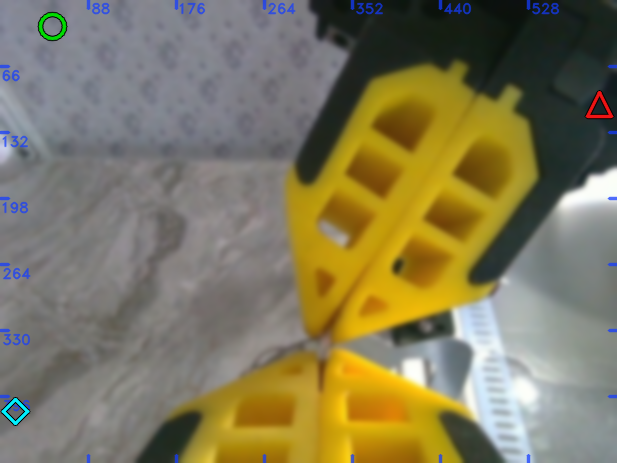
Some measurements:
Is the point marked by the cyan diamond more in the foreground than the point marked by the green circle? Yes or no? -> Yes
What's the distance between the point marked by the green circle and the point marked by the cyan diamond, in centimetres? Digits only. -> 60.5
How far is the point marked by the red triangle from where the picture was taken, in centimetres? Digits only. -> 9.9
